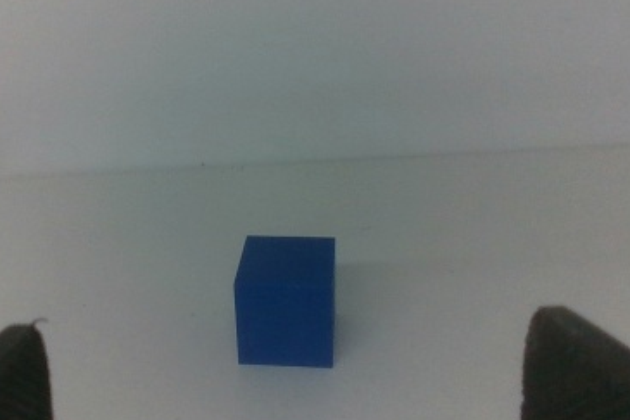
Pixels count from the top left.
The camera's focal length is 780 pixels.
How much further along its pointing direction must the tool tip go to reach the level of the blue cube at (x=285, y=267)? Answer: Roughly 0.262 meters.
